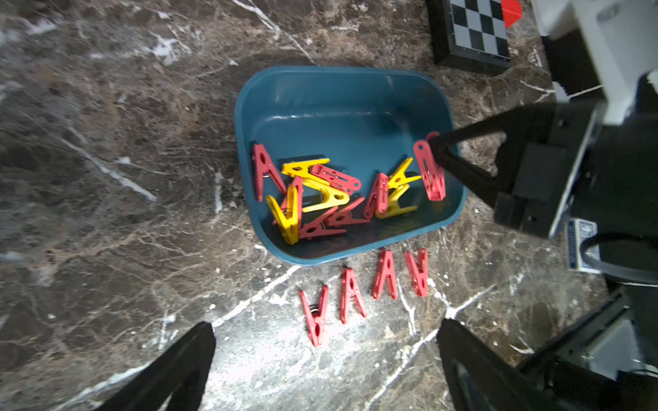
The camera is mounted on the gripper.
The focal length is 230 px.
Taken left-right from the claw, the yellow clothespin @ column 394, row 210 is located 8.8 centimeters right.
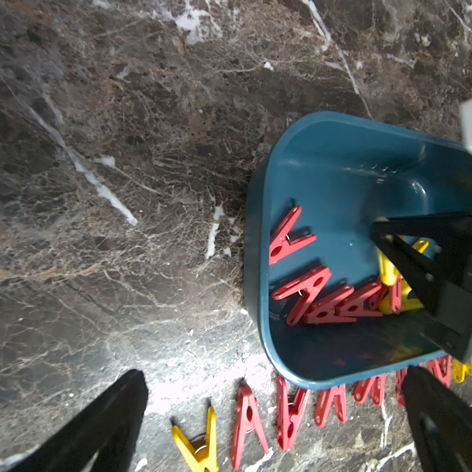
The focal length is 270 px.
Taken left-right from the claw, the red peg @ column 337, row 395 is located 6.2 centimeters right.
